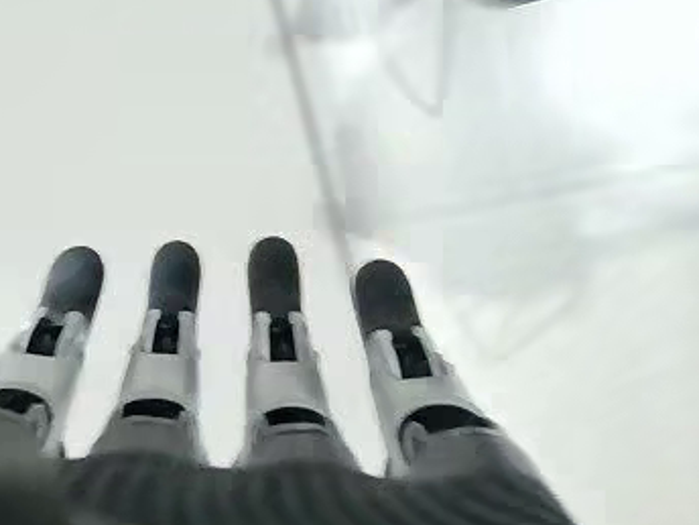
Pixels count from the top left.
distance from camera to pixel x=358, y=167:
55 cm
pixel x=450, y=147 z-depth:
58 cm
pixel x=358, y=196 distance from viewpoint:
54 cm
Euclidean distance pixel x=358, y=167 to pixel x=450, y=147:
8 cm
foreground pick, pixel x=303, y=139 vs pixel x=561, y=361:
Pixel x=303, y=139
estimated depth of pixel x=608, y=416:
62 cm
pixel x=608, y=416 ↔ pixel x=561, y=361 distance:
6 cm
